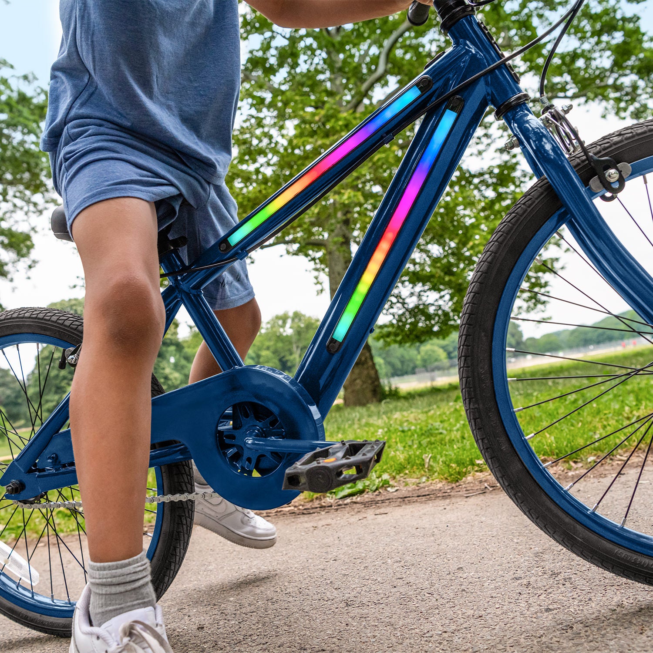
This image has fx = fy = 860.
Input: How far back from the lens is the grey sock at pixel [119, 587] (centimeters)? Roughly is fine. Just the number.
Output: 97
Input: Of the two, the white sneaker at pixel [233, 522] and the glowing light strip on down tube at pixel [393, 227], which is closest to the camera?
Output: glowing light strip on down tube
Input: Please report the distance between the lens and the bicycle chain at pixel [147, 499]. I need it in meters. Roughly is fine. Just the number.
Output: 1.15
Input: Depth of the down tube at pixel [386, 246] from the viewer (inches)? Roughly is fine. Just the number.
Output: 44
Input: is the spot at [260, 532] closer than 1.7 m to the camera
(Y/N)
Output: Y
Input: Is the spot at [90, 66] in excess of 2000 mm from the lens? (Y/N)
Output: N
